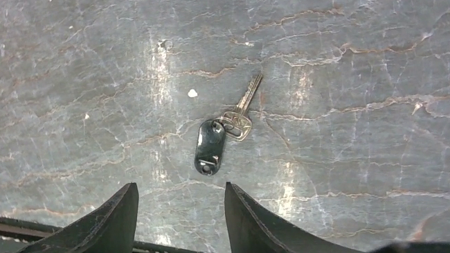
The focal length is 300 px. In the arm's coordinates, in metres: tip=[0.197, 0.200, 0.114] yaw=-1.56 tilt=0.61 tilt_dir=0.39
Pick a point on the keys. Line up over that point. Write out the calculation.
Keys: pixel (209, 147)
Going straight down, the gripper lands at: (212, 139)
Offset right in the picture ~ -0.002 m
Offset up in the picture ~ -0.007 m
Picture right, in the arm's axes = (cos(yaw), sin(yaw)) = (cos(-1.56), sin(-1.56)) = (0.011, -1.000)
Picture up, in the arm's axes = (-sin(yaw), cos(yaw)) = (1.000, 0.011)
Move = offset right * picture right + offset up * picture up = -0.002 * (0.011, -1.000) + (-0.007) * (1.000, 0.011) = (-0.007, 0.002) m
Goal = tip + move = (0.197, 0.200) + (-0.007, 0.002) = (0.190, 0.202) m
Length of the move = sqrt((-0.007)**2 + 0.002**2) = 0.007 m
Lined up before moving (within 0.02 m)? 0.007 < 0.02, so yes
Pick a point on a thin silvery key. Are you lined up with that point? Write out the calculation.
Thin silvery key: pixel (242, 110)
Going straight down, the gripper lands at: (212, 139)
Offset right in the picture ~ 0.023 m
Offset up in the picture ~ 0.024 m
Picture right, in the arm's axes = (cos(yaw), sin(yaw)) = (cos(-1.56), sin(-1.56)) = (0.011, -1.000)
Picture up, in the arm's axes = (-sin(yaw), cos(yaw)) = (1.000, 0.011)
Move = offset right * picture right + offset up * picture up = 0.023 * (0.011, -1.000) + 0.024 * (1.000, 0.011) = (0.024, -0.023) m
Goal = tip + move = (0.197, 0.200) + (0.024, -0.023) = (0.221, 0.177) m
Length of the move = sqrt(0.024**2 + (-0.023)**2) = 0.033 m
Lined up (within 0.02 m)? 0.033 >= 0.02, so no
